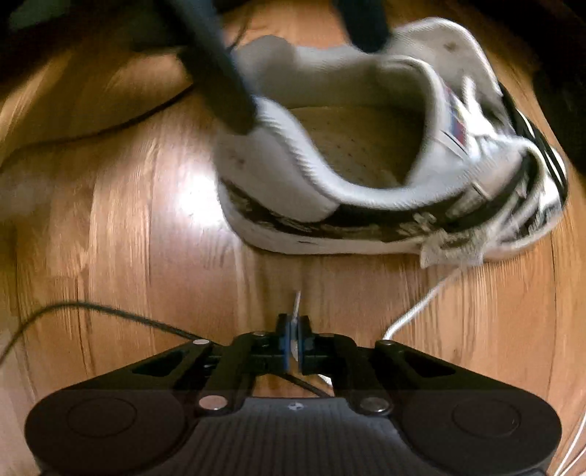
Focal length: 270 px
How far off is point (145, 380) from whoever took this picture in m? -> 0.060 meters
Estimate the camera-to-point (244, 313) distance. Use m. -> 0.189 meters
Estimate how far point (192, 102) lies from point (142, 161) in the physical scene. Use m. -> 0.068 meters
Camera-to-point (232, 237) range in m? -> 0.192 meters
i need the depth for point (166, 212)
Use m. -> 0.194 meters
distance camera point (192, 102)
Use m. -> 0.202 meters
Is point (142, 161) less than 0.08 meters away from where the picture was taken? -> no
